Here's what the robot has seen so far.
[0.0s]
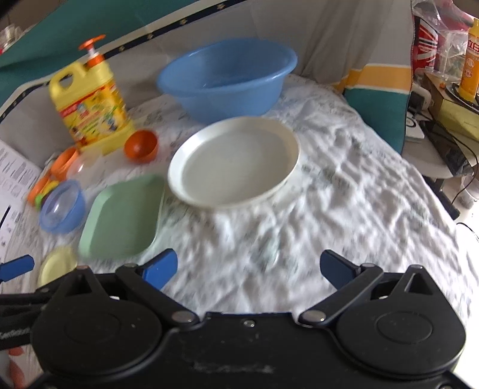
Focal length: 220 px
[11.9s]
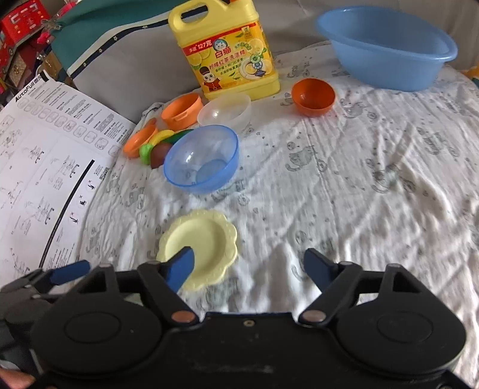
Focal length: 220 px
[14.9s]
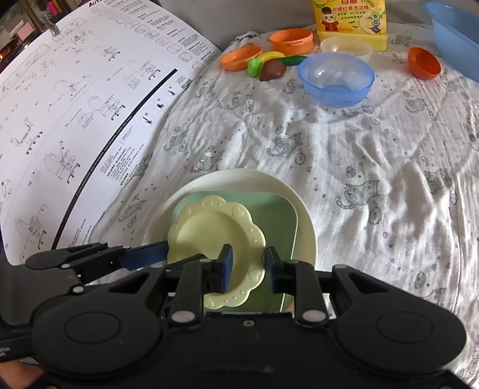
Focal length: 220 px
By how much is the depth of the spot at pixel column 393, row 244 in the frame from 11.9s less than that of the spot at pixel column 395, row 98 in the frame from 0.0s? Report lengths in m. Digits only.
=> 0.165
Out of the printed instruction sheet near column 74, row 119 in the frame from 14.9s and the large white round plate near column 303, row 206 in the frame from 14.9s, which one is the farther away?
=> printed instruction sheet
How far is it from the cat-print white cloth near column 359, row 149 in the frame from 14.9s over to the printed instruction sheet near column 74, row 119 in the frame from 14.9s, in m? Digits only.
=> 0.488
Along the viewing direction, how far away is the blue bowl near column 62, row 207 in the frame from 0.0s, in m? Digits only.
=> 0.312
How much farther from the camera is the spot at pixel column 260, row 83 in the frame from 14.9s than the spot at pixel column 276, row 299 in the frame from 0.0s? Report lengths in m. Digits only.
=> 0.158
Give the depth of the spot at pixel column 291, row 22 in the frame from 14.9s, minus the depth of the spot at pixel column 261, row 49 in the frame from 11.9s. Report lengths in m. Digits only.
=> 0.130
